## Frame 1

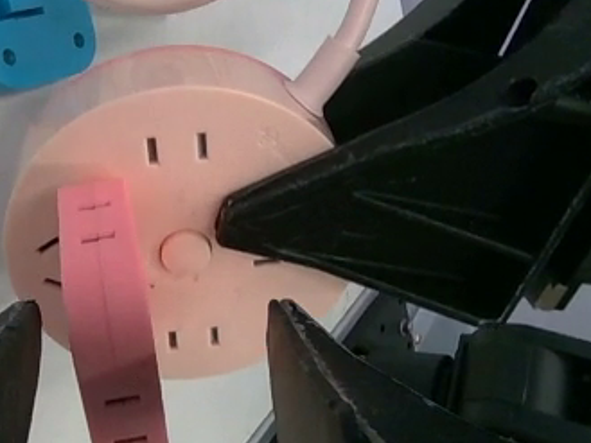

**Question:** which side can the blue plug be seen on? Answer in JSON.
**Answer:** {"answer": "left"}

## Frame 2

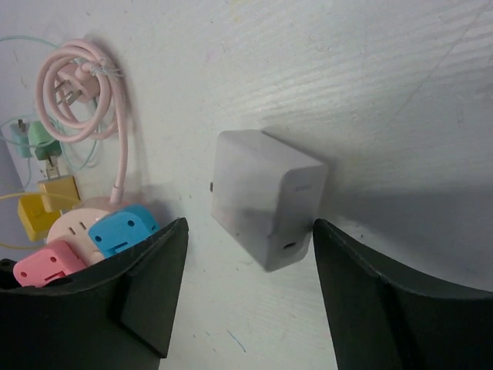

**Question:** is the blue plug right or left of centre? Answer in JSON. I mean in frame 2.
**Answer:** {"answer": "left"}

